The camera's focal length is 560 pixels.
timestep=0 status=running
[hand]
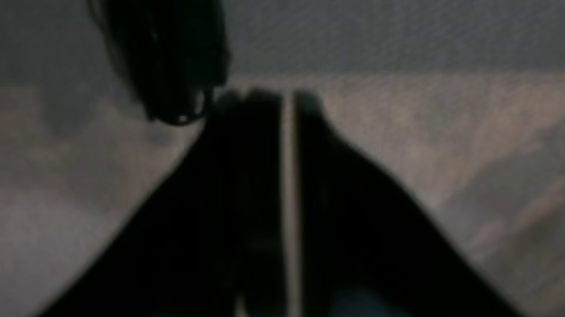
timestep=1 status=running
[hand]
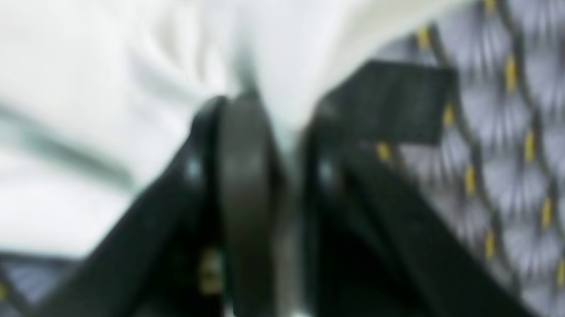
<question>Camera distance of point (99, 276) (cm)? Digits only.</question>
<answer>7.3</answer>
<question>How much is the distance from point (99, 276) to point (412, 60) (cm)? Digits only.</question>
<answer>14.2</answer>
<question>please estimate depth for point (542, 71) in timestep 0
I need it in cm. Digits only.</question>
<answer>69.8</answer>
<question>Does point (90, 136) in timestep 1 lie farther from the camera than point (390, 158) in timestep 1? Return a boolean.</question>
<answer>False</answer>
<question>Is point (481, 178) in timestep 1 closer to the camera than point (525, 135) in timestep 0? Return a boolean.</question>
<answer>True</answer>
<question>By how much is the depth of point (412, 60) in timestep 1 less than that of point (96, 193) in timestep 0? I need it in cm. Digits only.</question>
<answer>69.5</answer>
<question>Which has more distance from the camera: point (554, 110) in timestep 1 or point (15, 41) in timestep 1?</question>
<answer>point (554, 110) in timestep 1</answer>
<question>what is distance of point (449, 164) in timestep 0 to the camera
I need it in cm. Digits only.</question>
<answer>80.1</answer>
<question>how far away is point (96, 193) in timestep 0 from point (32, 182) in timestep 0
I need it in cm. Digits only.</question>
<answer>9.6</answer>
